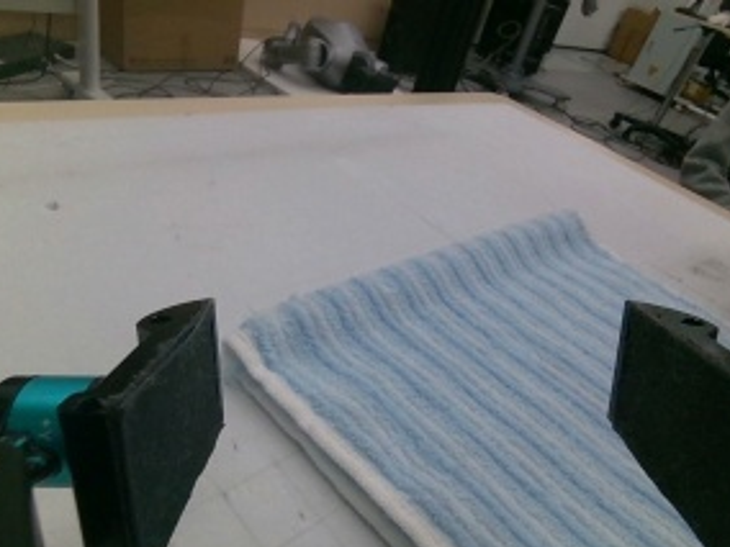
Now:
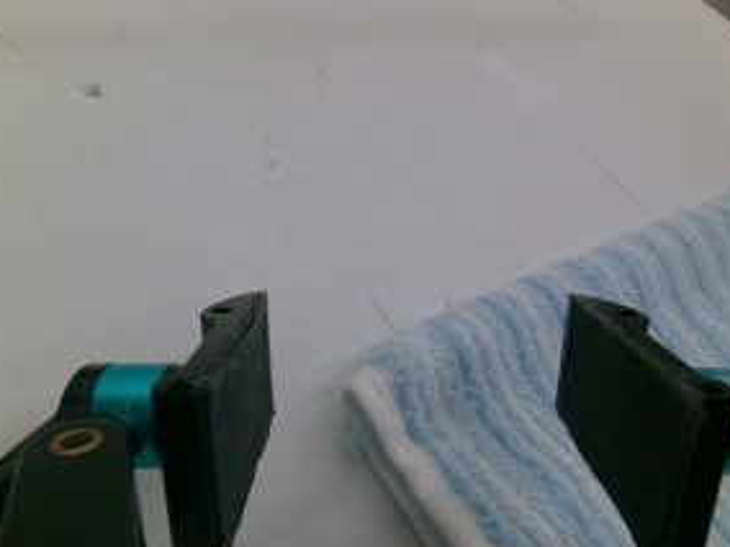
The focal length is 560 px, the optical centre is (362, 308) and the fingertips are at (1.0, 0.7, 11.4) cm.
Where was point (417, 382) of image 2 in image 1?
[269, 335]
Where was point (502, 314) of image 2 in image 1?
[328, 296]
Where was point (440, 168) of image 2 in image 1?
[299, 228]
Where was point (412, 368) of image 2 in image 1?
[265, 327]
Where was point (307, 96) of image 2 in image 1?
[203, 196]
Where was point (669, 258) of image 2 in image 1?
[455, 262]
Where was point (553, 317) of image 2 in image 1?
[365, 297]
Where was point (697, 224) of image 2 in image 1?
[480, 242]
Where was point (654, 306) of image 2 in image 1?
[445, 291]
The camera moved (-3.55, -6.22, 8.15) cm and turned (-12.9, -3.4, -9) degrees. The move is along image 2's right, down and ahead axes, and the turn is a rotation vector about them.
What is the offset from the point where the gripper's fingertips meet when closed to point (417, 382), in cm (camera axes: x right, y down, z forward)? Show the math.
Same point in image 1: (269, 335)
Lens distortion: small
Without the rotation = (269, 335) rotated by (12.9, 3.4, 9) degrees = (308, 196)
Disparity in y = 196 - 382 = -186 px
Pixels from centre = 196 - 308 = -112 px
Depth = (focal length * move down - pixels from centre * move ahead) / disparity = (560 * (-6.22) - (-112) * 8.15) / (-186) = (-3483.2 - (-912.8)) / (-186) = -2570.4 / (-186) = 13.8 cm
Right of the camera = (x - centre x) * depth / focal length = (417 - 362) * 13.8 / 560 = 1.4 cm
Down from the camera = (y - centre y) * depth / focal length = (382 - 308) * 13.8 / 560 = 1.8 cm
Offset = (right, down, depth) - fingertips = (1.4, 1.8, 13.8) - (1.0, 0.7, 11.4) = (0.4, 1.1, 2.4) cm
Is that point where the fingertips would close? no
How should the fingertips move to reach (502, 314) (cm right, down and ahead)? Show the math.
Same point in image 1: (328, 296)
Lens distortion: small
Without the rotation = (328, 296) rotated by (12.9, 3.4, 9) degrees = (373, 165)
Disparity in y = 165 - 314 = -149 px
Pixels from centre = 165 - 308 = -143 px
Depth = (focal length * move down - pixels from centre * move ahead) / disparity = (560 * (-6.22) - (-143) * 8.15) / (-149) = (-3483.2 - (-1165.45)) / (-149) = -2317.75 / (-149) = 15.6 cm
Right of the camera = (x - centre x) * depth / focal length = (502 - 362) * 15.6 / 560 = 3.9 cm
Down from the camera = (y - centre y) * depth / focal length = (314 - 308) * 15.6 / 560 = 0.2 cm
Offset = (right, down, depth) - fingertips = (3.9, 0.2, 15.6) - (1.0, 0.7, 11.4) = (2.9, -0.5, 4.2) cm
Is that point where the fingertips would close? no
